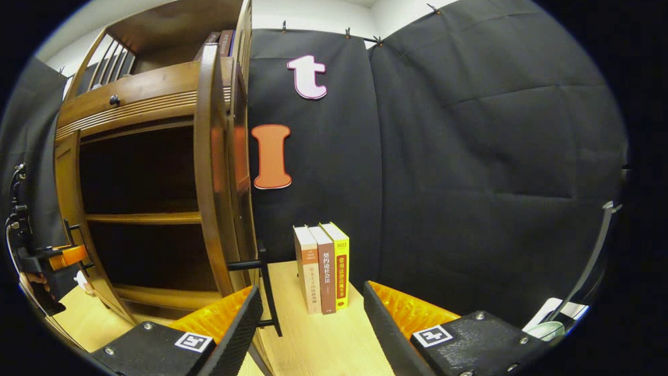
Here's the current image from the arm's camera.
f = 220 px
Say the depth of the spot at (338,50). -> ~103.3 centimeters.
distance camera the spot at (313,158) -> ~100.4 centimeters.
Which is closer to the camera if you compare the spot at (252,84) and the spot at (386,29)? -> The spot at (252,84).
